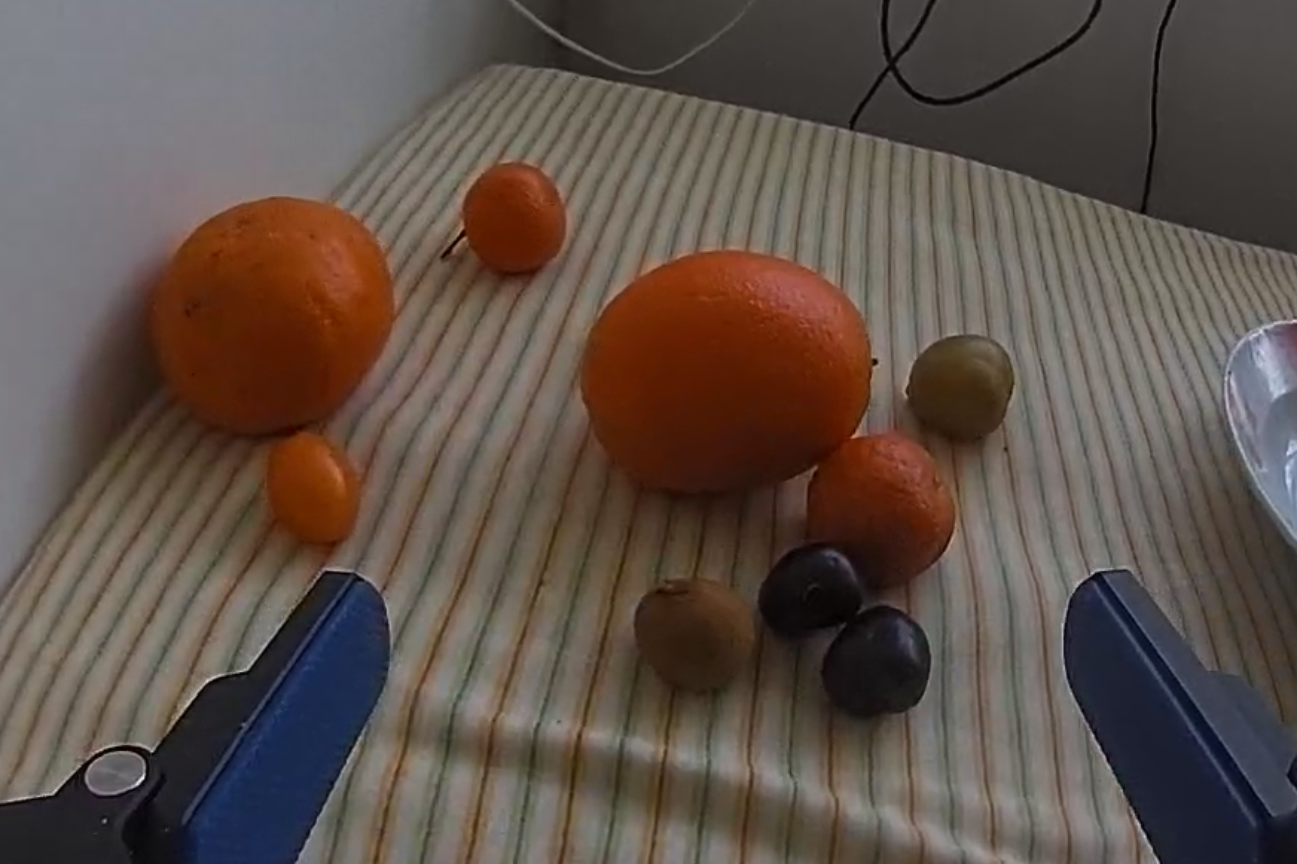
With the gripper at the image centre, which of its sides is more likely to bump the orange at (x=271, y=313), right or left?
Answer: left
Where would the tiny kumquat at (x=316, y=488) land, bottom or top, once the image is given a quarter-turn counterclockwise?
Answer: bottom
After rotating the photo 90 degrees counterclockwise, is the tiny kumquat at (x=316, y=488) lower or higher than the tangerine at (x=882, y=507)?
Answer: lower
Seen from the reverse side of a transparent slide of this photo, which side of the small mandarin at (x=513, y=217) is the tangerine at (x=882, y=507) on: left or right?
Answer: left
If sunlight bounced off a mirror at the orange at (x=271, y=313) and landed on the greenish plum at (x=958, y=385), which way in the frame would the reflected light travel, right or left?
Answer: right
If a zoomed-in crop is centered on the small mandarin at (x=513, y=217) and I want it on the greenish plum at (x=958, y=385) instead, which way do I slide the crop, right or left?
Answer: right
